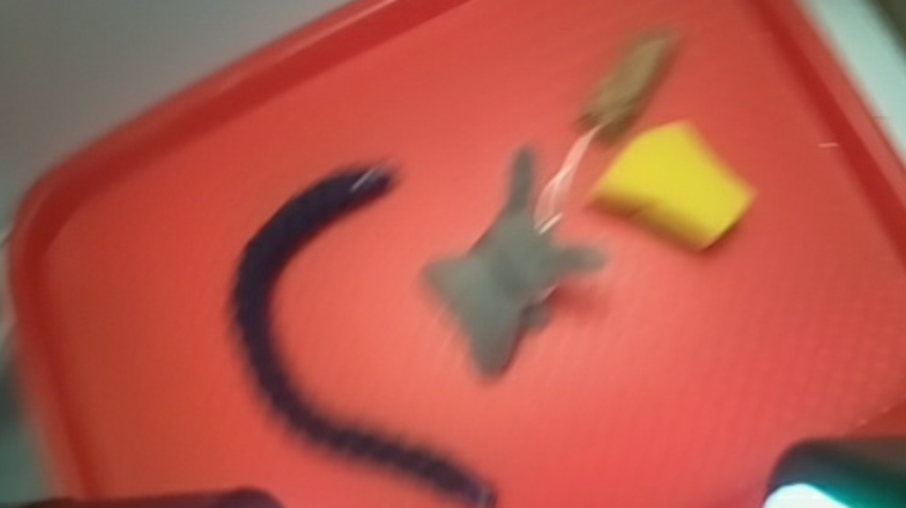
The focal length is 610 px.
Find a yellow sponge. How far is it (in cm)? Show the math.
Pixel: (668, 181)
Edges: (624, 147), (716, 239)
Size in the image = √((716 − 624)² + (239 − 147)²) = 130 px
True size ≈ 5.6 cm
Distance = focal length × true size ÷ size in the image = 610 × 5.6 ÷ 130 = 26.3 cm
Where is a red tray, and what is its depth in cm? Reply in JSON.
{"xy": [638, 422], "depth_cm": 26.8}
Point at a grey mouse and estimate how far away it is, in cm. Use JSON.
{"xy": [494, 287], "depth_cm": 26.2}
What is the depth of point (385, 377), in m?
0.278
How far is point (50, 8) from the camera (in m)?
0.239
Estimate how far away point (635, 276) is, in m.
0.278
